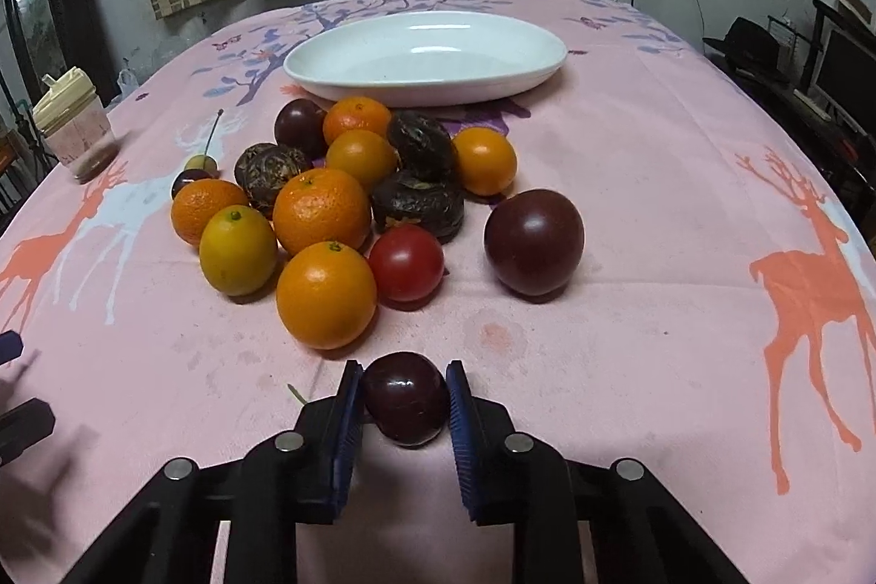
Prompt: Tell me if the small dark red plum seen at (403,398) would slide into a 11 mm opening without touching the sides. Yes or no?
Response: no

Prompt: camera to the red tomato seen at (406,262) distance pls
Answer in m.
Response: approximately 0.138 m

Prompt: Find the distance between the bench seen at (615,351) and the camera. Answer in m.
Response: approximately 0.123 m

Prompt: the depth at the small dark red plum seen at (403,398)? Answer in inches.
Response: approximately 4.1 in

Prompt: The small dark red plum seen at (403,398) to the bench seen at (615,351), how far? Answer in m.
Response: approximately 0.083 m

